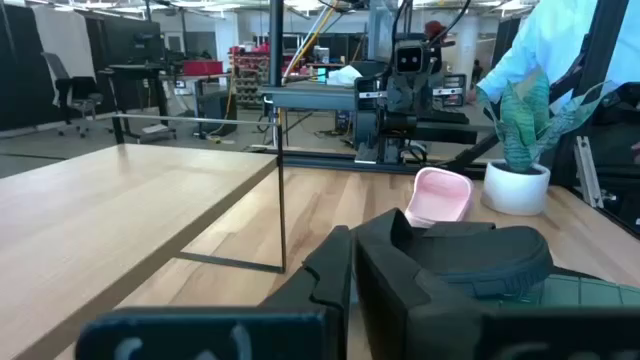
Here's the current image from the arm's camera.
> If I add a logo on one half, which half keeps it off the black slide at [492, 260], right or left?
left
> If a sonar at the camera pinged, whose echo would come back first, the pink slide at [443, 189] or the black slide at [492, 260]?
the black slide
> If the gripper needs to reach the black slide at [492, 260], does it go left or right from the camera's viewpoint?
right
